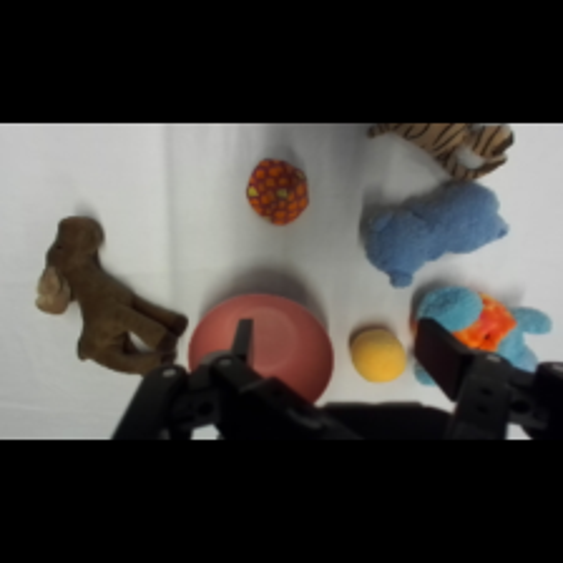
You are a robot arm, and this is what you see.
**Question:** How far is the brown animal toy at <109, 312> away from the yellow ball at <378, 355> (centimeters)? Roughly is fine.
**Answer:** 33 cm

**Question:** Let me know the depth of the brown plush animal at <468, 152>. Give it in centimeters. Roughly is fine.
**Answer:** 30 cm

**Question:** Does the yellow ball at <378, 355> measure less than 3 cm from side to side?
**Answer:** No

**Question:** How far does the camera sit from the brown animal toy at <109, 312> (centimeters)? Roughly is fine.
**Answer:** 36 cm

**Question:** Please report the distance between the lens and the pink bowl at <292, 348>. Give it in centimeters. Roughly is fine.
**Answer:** 42 cm

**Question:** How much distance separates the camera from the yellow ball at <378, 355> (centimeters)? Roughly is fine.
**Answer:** 37 cm

